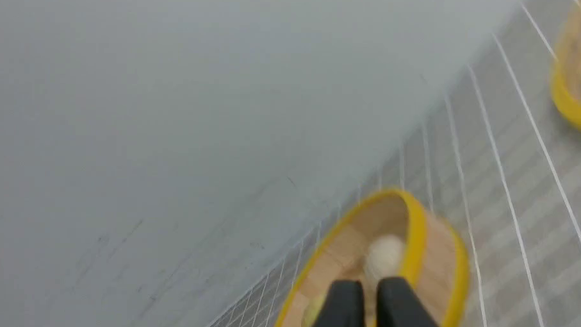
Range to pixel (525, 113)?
Depth: 0.504 m.

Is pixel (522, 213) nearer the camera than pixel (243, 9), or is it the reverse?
Pixel (522, 213) is nearer.

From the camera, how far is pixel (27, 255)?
Its depth is about 0.772 m.

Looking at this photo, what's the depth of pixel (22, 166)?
Close to 0.716 m.

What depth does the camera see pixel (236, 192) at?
Its depth is about 0.726 m.

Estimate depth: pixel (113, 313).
That's 0.811 m.

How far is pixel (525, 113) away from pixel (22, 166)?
Close to 0.565 m.

